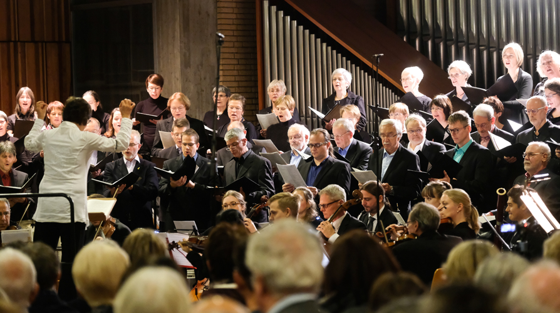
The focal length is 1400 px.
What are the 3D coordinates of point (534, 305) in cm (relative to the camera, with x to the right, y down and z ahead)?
(65, 38, 359)

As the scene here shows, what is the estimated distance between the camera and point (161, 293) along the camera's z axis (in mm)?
3467

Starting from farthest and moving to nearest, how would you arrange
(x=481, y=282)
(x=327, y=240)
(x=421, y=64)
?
(x=421, y=64) → (x=327, y=240) → (x=481, y=282)

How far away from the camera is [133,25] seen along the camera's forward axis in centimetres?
1942

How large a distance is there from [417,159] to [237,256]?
7.05 meters

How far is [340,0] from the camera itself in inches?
757

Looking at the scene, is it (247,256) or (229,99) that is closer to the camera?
(247,256)

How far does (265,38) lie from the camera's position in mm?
18469

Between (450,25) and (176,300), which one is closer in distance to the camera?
(176,300)

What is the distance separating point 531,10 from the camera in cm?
1945

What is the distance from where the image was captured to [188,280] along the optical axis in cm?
1044

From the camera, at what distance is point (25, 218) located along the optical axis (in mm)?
12859

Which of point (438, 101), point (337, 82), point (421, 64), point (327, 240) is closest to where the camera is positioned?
point (327, 240)

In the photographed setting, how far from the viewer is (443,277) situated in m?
5.46

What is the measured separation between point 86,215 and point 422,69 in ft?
33.8

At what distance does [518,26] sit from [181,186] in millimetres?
8771

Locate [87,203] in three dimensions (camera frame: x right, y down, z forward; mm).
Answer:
(-1262, 310, 9156)

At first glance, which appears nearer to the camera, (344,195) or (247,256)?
(247,256)

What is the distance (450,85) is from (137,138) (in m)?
5.95

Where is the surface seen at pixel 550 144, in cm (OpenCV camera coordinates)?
(214, -9, 1105)

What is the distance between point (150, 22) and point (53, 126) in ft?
15.0

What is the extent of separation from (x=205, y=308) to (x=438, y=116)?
401 inches

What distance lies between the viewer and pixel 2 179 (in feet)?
41.6
